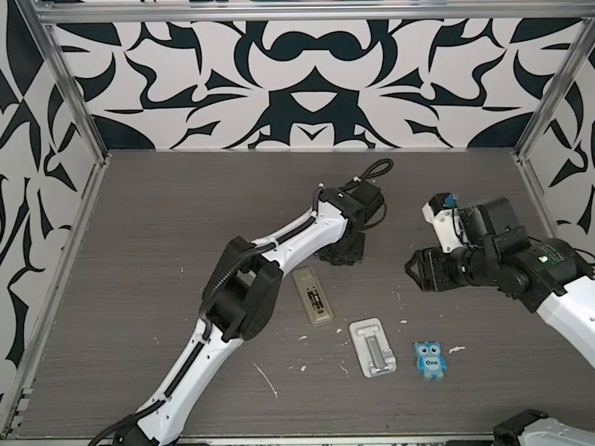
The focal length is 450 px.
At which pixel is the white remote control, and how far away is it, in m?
(319, 309), 0.919 m
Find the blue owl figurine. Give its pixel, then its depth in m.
(430, 362), 0.849 m
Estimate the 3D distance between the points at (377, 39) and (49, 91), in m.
0.776
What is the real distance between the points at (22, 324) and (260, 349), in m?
0.503
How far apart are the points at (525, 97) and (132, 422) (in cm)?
113.0
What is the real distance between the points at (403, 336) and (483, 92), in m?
0.653
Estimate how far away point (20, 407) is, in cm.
83.3
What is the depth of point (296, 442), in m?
0.779
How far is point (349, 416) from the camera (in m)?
0.810
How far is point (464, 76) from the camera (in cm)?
110.5
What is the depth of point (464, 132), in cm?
122.9
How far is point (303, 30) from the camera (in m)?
1.009
